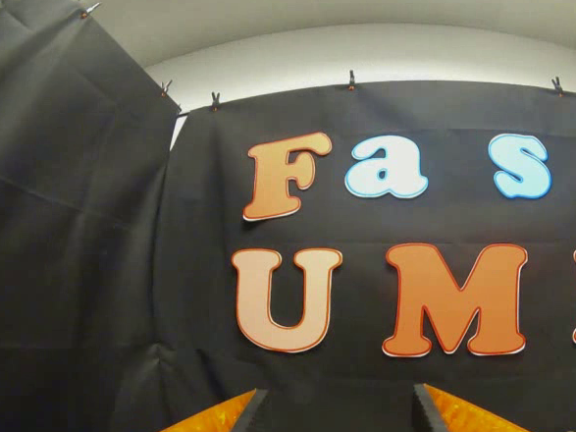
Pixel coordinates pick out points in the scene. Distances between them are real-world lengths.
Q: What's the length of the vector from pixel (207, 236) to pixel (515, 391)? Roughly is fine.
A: approx 37 in
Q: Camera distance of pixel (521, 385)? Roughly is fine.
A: 18 in from the camera.
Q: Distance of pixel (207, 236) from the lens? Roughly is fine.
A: The camera is 36 in from pixel (207, 236).
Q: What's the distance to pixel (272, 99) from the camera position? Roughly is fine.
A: Its depth is about 42 in.
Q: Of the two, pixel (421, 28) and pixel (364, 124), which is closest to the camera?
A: Pixel (364, 124) is nearer the lens.
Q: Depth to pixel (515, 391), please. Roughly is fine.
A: Its depth is about 18 in.
